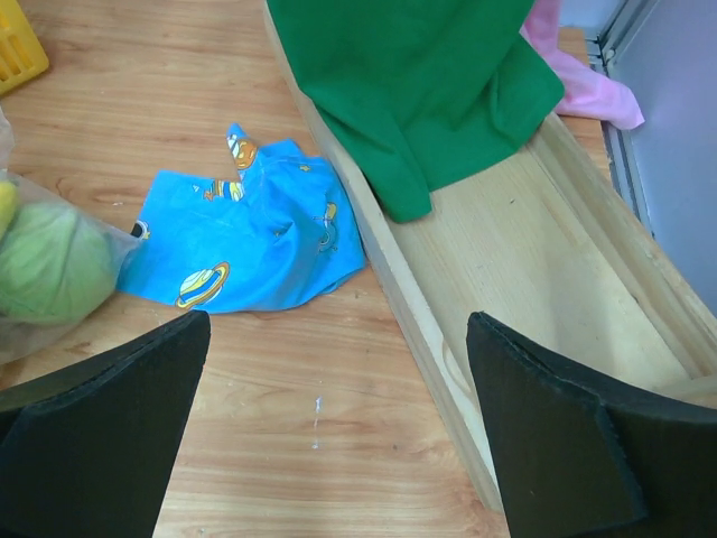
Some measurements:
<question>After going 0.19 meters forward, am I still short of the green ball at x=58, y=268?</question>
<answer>no</answer>
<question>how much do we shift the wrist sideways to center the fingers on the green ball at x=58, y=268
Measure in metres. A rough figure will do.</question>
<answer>For the green ball at x=58, y=268: 0.22 meters left.</answer>
